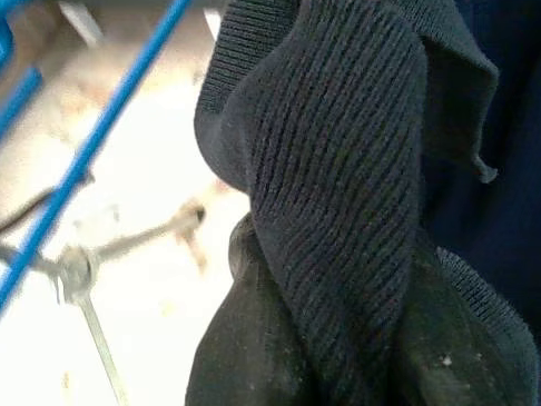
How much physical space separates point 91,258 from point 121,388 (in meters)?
0.294

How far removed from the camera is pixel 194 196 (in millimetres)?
970

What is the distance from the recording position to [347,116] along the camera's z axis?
0.187 ft

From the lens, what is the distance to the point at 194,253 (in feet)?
2.983

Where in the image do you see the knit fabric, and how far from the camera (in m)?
(335, 165), 0.057 m

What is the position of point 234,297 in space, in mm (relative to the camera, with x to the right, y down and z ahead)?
(-5, 14, 66)

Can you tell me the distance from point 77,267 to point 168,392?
317mm

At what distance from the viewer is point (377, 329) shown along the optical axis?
5.5cm

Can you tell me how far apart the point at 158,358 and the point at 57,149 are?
23.24 inches

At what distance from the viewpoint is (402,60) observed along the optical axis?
0.188 ft

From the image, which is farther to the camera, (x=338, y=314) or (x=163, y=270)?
(x=163, y=270)

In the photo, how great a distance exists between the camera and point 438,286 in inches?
2.39

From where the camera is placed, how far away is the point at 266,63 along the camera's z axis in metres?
0.063

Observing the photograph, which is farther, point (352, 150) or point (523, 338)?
point (523, 338)

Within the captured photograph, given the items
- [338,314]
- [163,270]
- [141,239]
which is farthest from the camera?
[163,270]

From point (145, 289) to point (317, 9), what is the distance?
0.896 m

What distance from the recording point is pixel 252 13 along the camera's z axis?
0.094 m

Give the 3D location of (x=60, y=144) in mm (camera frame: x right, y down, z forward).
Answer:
(-508, -143, 1119)
